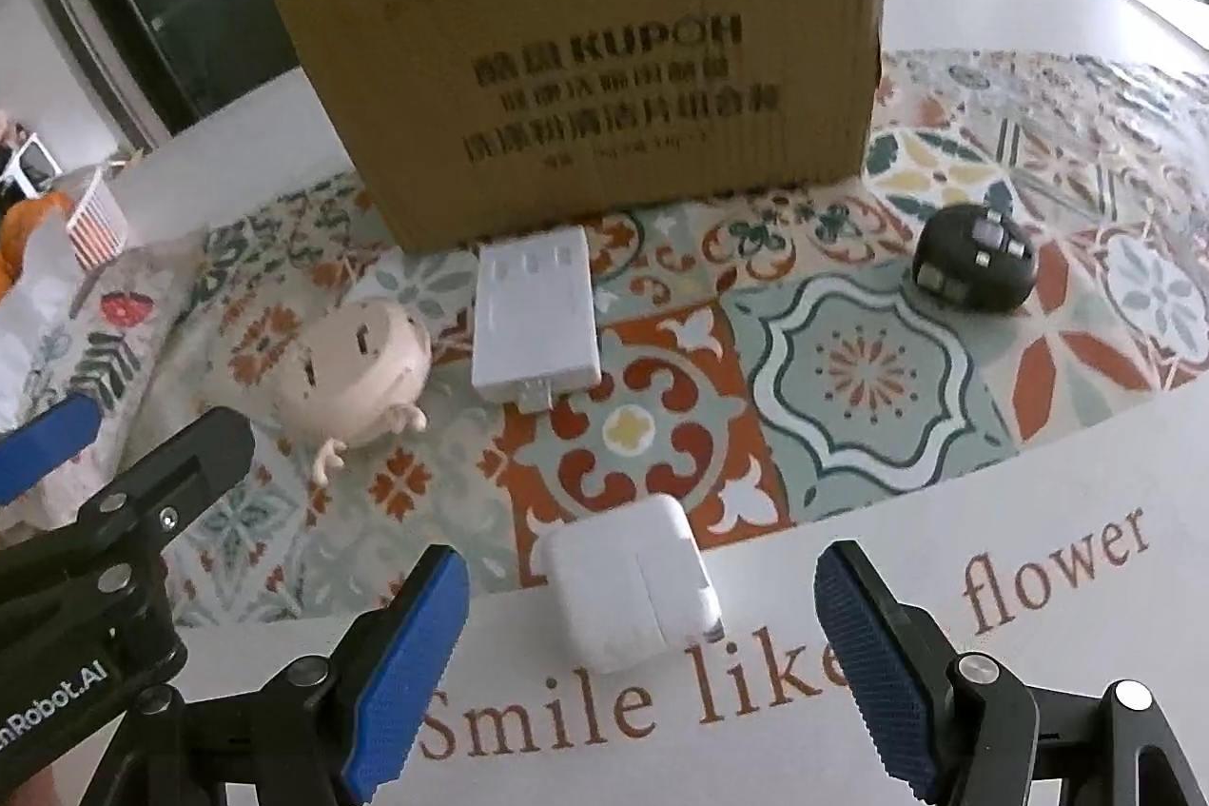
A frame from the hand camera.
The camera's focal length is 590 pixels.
Suppose the white square charger block at (x=633, y=591) stays put and the dark mouse gets nudged toward it. Seen from the camera, does the dark mouse slide left or right? left
If the image is revealed gradually from the bottom up, which of the dark mouse or the white square charger block at (x=633, y=591) appears first? the white square charger block
To have a horizontal scan of the image reach the white square charger block at (x=633, y=591) before the dark mouse, should it begin at the right or left edge? left
